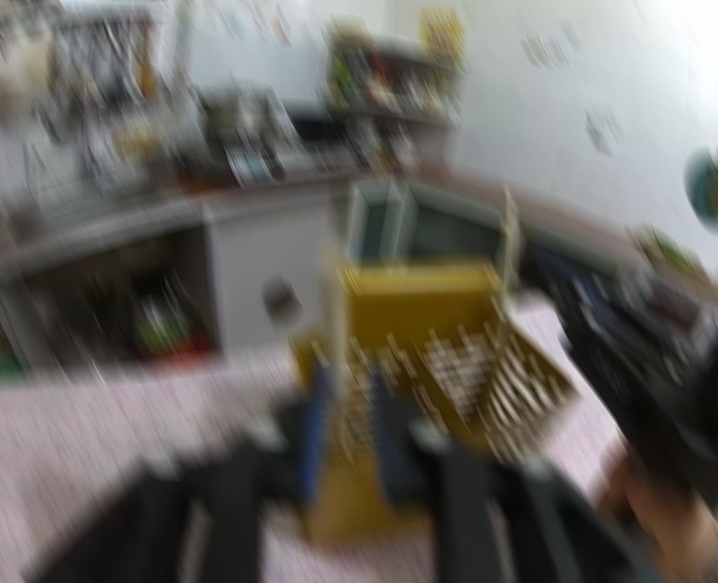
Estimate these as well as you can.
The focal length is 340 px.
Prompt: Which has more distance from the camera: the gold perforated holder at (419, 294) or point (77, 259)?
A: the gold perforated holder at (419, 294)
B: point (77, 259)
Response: B

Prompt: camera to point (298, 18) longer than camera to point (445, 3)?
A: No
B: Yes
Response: A

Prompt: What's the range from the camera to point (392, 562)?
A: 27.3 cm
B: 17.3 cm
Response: B

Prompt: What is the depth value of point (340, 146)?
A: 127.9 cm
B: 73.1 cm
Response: A

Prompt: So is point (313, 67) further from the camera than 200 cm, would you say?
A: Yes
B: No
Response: B

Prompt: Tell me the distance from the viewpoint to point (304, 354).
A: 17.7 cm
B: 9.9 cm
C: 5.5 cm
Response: A

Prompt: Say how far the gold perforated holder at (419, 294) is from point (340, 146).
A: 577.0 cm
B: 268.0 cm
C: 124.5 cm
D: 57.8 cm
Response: C

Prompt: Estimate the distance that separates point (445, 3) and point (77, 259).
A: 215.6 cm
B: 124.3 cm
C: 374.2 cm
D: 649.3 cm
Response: A

